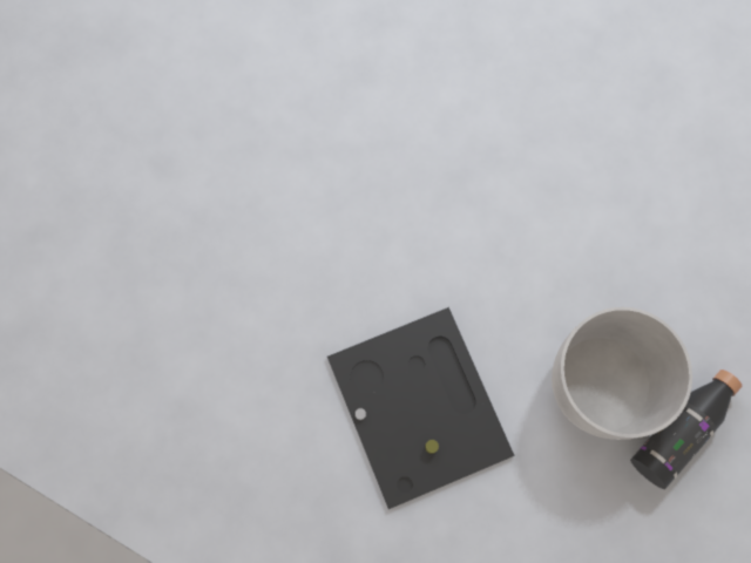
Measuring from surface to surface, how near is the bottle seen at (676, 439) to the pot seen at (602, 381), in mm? 13
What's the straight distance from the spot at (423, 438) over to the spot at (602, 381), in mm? 217
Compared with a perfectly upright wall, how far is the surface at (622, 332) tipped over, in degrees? 11
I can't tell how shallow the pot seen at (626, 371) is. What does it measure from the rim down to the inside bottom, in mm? 102
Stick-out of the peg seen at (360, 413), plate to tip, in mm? 8
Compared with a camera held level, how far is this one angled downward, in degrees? 76
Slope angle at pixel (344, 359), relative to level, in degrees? 0
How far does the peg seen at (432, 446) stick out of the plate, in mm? 15
